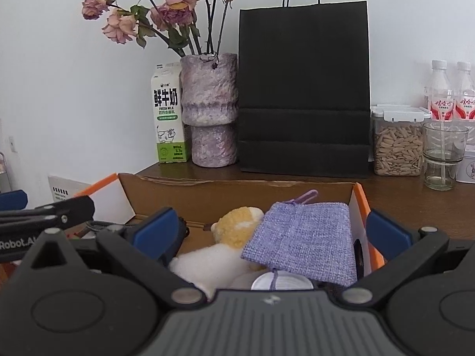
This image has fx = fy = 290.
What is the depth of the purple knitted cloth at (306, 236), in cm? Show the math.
Actual size ≈ 7.5 cm
Edge pixels: (257, 227), (352, 246)
Size in the image = √((352 − 257)² + (246 − 227)²) = 97 px
Distance from the camera = focal length × actual size / size in the image = 290 × 7.5 / 97 = 22.4 cm
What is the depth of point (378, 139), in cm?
51.3
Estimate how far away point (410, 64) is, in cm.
55.9
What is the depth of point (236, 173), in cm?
58.7
